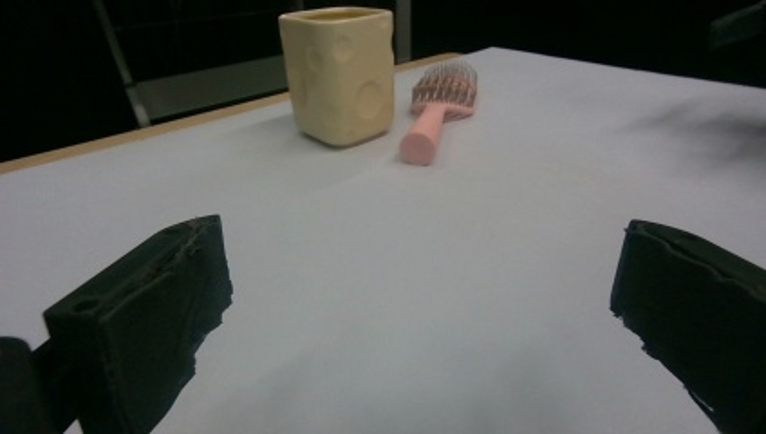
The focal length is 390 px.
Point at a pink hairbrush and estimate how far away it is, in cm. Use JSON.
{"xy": [445, 87], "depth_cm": 42.2}
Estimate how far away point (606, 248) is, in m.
0.24
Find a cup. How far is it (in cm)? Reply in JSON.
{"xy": [336, 38], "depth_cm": 31.2}
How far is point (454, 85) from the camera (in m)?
0.42
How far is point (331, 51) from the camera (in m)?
0.32
